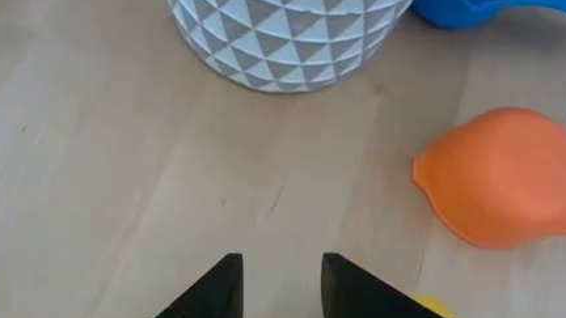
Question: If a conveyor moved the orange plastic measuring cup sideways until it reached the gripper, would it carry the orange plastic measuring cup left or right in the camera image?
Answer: left

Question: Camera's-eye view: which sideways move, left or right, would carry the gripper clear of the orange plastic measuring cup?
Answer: left

